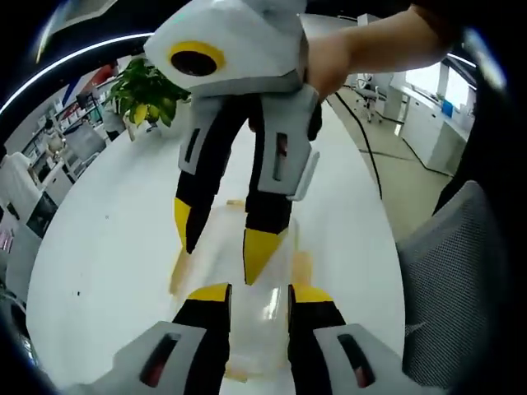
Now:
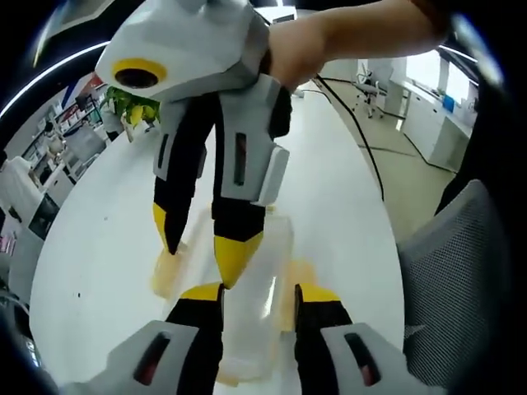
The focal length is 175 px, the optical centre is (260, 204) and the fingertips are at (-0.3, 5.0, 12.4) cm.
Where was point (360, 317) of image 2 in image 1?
[354, 317]
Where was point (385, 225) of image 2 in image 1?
[384, 226]
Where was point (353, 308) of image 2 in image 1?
[350, 307]
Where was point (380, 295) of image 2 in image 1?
[379, 294]
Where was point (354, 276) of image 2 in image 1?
[354, 275]
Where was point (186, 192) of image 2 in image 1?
[211, 189]
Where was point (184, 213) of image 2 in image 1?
[207, 209]
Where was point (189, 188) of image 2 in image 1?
[214, 184]
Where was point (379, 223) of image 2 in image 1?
[379, 224]
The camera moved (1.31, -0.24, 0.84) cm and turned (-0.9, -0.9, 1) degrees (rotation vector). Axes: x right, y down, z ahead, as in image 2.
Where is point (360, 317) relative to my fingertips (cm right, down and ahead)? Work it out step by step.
Same point in image 1: (354, 317)
Lens distortion: too large to triangulate
Depth by eye ≈ 15.6 cm
Right of the camera ≈ 12.4 cm
Down from the camera ≈ 14.0 cm
Offset = (right, down, depth) - fingertips = (12.4, 14.0, 15.6) - (-0.3, 5.0, 12.4) = (12.7, 9.0, 3.2) cm
Is that point where the fingertips would close? no
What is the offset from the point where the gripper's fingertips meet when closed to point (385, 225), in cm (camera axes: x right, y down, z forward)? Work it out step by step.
Same point in image 1: (384, 226)
Lens distortion: too large to triangulate
Depth by eye ≈ 23.1 cm
Right of the camera ≈ 20.6 cm
Down from the camera ≈ 3.6 cm
Offset = (right, down, depth) - fingertips = (20.6, 3.6, 23.1) - (-0.3, 5.0, 12.4) = (20.9, -1.4, 10.7) cm
Is that point where the fingertips would close? no
